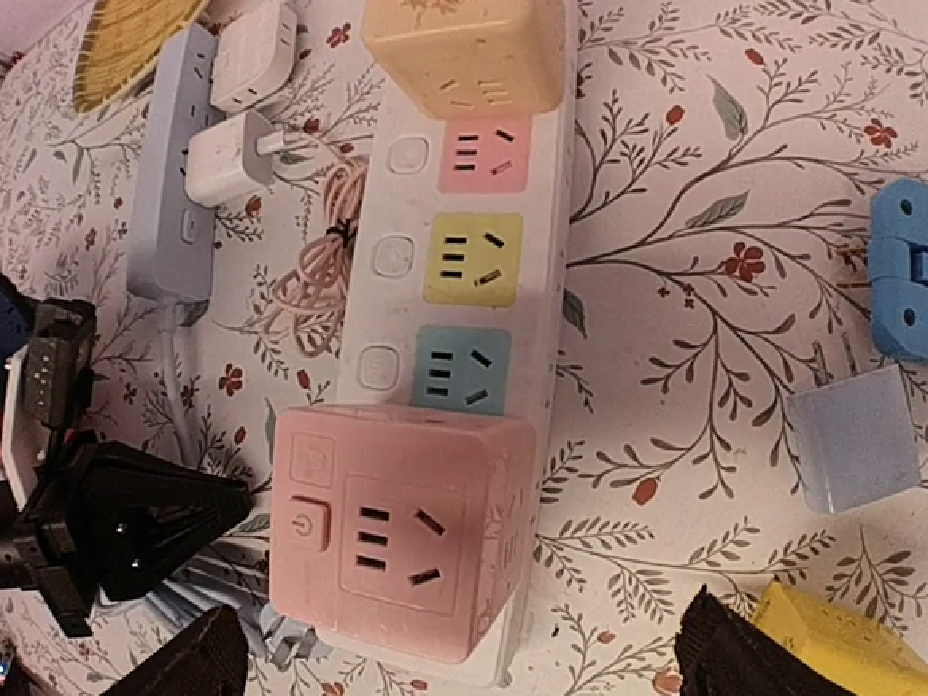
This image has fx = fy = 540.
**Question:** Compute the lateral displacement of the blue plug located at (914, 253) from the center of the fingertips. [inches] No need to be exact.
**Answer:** 6 to the right

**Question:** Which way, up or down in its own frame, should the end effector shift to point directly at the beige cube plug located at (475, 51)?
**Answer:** up

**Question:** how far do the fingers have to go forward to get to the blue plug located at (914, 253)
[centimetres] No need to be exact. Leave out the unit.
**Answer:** 8

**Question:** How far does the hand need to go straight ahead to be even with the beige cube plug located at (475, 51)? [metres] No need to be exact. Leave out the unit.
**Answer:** 0.11

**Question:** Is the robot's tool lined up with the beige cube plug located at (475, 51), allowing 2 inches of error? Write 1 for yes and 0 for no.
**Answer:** 0

